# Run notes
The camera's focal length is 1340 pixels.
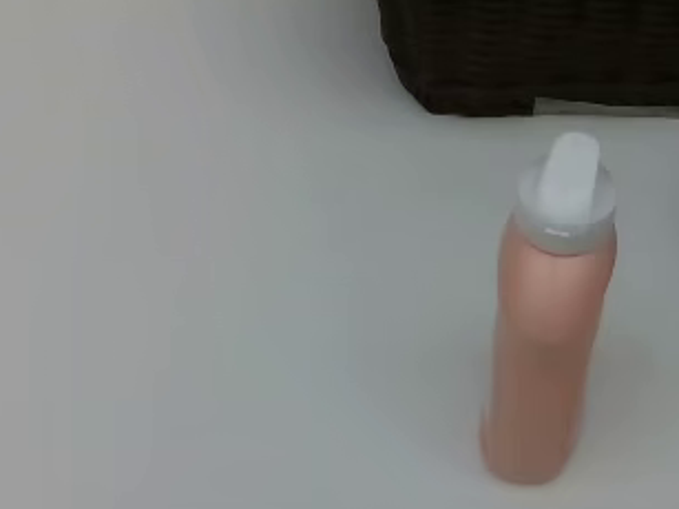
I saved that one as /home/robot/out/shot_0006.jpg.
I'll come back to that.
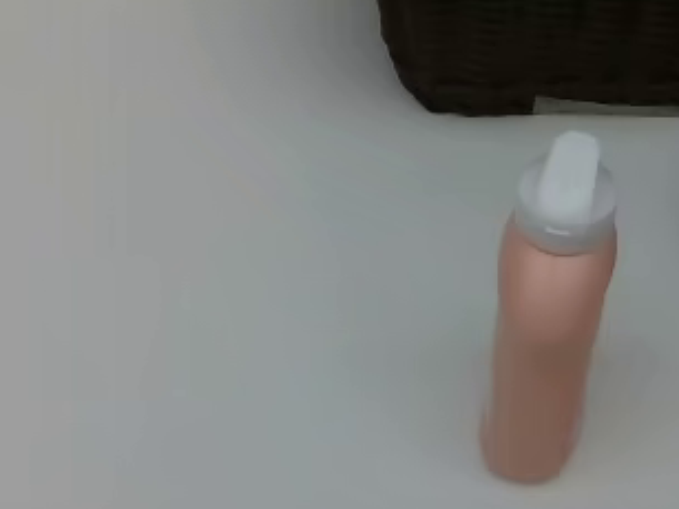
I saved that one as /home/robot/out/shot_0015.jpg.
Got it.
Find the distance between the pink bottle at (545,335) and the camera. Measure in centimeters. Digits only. 36.6
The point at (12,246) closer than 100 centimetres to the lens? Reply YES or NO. YES
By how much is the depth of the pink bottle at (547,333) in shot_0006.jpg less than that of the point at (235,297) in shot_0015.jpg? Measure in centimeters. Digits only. 11.1
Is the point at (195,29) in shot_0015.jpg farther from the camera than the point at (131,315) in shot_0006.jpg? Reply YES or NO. YES
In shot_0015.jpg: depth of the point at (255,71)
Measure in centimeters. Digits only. 55.4
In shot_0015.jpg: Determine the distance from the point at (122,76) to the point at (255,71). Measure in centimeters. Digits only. 5.2
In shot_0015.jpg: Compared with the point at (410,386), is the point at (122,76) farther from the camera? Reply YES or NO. YES
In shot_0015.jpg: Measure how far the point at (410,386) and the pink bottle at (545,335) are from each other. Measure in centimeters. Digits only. 9.5
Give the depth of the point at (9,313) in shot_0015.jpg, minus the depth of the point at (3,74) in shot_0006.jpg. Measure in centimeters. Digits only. -7.9
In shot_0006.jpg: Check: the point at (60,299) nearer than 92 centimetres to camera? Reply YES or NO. YES
